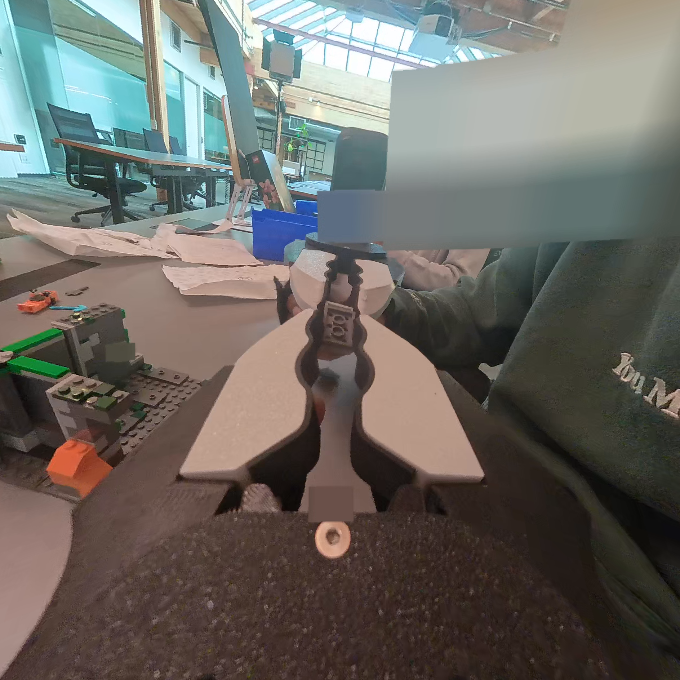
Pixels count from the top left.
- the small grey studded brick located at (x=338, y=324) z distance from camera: 15 cm.
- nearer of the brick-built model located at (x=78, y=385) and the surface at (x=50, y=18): The brick-built model located at (x=78, y=385).
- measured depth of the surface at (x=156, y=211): 402 cm.
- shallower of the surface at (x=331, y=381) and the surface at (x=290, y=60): The surface at (x=331, y=381).
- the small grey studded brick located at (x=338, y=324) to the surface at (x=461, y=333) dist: 27 cm.
